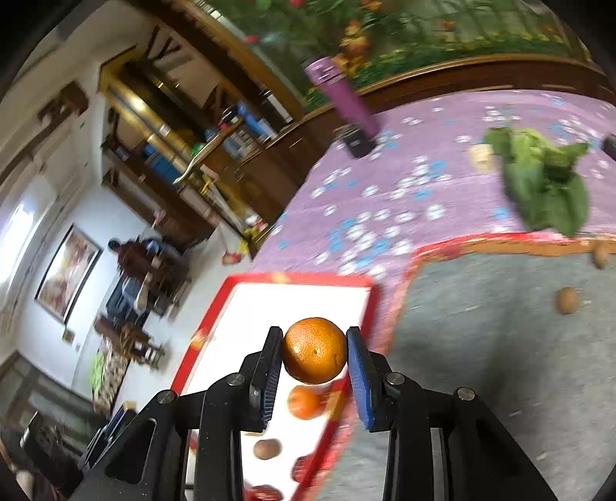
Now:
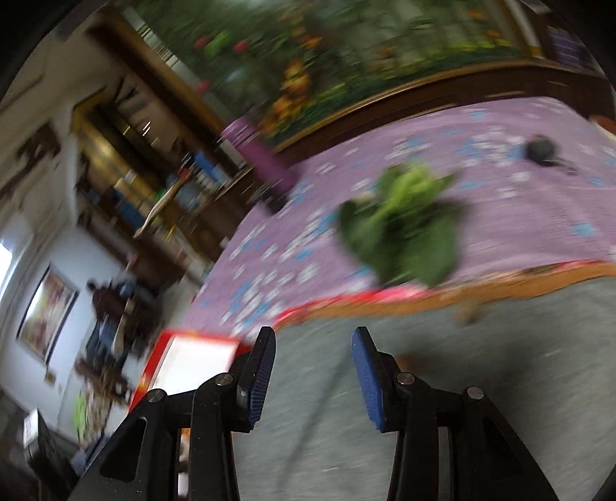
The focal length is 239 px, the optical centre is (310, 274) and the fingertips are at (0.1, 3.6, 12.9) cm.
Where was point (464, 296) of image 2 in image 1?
[598, 245]
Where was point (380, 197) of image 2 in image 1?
[506, 151]
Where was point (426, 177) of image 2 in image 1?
[541, 142]
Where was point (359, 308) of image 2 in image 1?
[517, 245]
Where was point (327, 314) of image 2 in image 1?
[483, 250]
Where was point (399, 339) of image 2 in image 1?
[553, 277]
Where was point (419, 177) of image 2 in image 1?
[534, 142]
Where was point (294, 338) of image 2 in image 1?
[447, 273]
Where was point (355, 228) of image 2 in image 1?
[507, 171]
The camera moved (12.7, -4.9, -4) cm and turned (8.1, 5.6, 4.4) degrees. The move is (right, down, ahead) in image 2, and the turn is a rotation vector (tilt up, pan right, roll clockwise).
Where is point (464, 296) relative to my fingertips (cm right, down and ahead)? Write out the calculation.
In image 1: (598, 245)
Lens distortion: too large to triangulate
Depth ~ 16.2 cm
Right of the camera ~ 12.5 cm
Down from the camera ~ 1.8 cm
From the fingertips = (right, down, depth) - fingertips = (12.5, 1.8, 16.2) - (0.1, 3.6, 12.9) = (12.4, -1.8, 3.3) cm
Between the fingers? no
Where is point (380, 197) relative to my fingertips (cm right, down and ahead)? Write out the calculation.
In image 1: (506, 151)
Lens distortion: too large to triangulate
Depth ~ 30.5 cm
Right of the camera ~ 9.7 cm
Down from the camera ~ -10.6 cm
From the fingertips = (right, down, depth) - fingertips = (9.7, -10.6, 30.5) - (0.1, 3.6, 12.9) = (9.6, -14.2, 17.6) cm
Between the fingers? no
